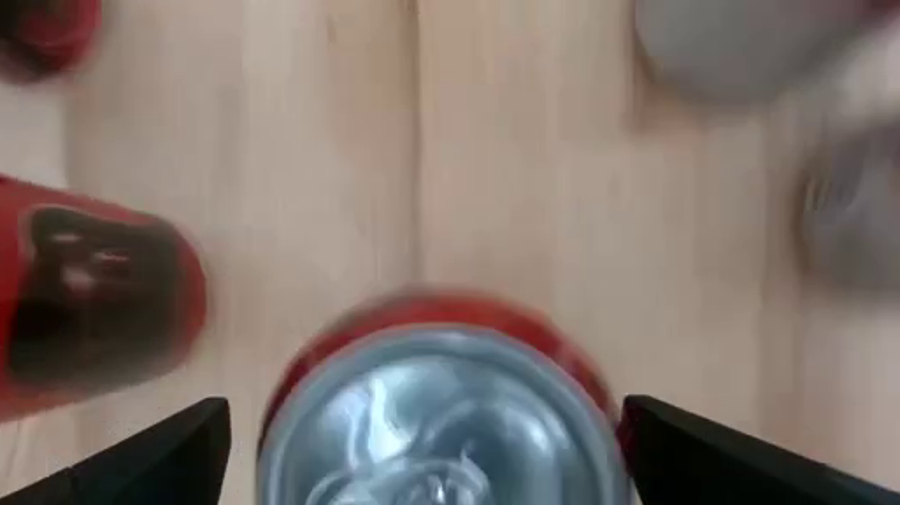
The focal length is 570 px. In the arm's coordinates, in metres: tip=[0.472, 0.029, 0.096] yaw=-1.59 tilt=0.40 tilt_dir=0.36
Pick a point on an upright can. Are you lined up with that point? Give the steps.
Upright can: pixel (439, 474)
Where the gripper would land: (432, 415)
Gap right in the image ~ 0.002 m
Gap up in the image ~ -0.005 m
Image right, in the arm's axes = (cos(yaw), sin(yaw)) = (cos(-1.59), sin(-1.59)) = (-0.019, -1.000)
Image up, in the arm's axes = (-sin(yaw), cos(yaw)) = (1.000, -0.019)
Move = gap right * image right + gap up * image up = 0.002 * (-0.019, -1.000) + (-0.005) * (1.000, -0.019) = (-0.005, -0.002) m
Goal = tip + move = (0.472, 0.029) + (-0.005, -0.002) = (0.467, 0.027) m
Length of the move = sqrt((-0.005)**2 + (-0.002)**2) = 0.005 m
Lined up (within 0.02 m)? 0.005 < 0.02, so yes
